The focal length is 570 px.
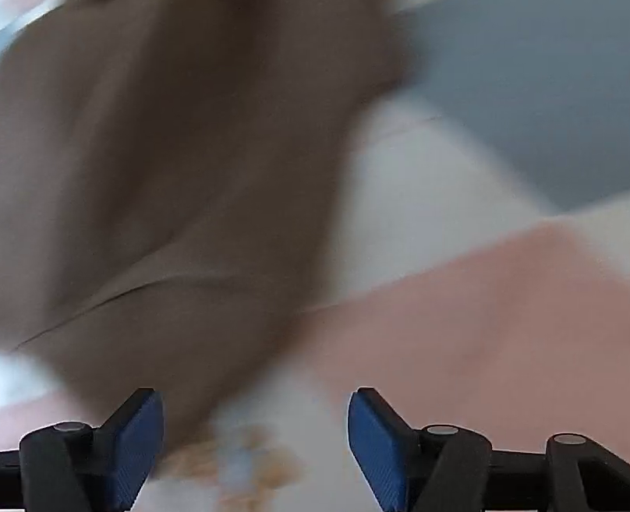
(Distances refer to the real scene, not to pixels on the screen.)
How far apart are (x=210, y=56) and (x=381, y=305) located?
0.472 feet

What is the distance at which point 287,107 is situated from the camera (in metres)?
0.27

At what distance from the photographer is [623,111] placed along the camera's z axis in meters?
0.21

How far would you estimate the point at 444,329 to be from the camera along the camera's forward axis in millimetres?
227

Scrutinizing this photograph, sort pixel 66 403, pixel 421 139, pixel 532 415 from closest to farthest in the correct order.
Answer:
pixel 532 415
pixel 421 139
pixel 66 403

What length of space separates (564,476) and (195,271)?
8.27 inches

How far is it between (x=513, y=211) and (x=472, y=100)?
50mm

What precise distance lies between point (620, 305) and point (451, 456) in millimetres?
147

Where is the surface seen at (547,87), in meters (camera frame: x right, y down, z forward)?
(0.097, -0.069, 0.221)

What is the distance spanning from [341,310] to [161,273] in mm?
87

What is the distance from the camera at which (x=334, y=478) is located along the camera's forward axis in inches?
9.02

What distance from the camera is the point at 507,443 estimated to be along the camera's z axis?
0.20 meters

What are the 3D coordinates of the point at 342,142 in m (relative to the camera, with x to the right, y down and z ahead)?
(0.013, -0.051, 0.257)

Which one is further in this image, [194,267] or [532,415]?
[194,267]

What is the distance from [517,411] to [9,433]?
29.4cm

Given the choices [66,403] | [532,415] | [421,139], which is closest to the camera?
[532,415]

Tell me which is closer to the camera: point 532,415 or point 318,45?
point 532,415

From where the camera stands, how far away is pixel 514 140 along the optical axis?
225mm

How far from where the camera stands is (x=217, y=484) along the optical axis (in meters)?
0.25

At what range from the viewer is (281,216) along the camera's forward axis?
259 mm

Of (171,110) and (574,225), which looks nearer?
(574,225)

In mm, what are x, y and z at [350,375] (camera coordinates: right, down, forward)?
(15, 50, 240)

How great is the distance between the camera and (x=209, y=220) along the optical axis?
26.7 centimetres
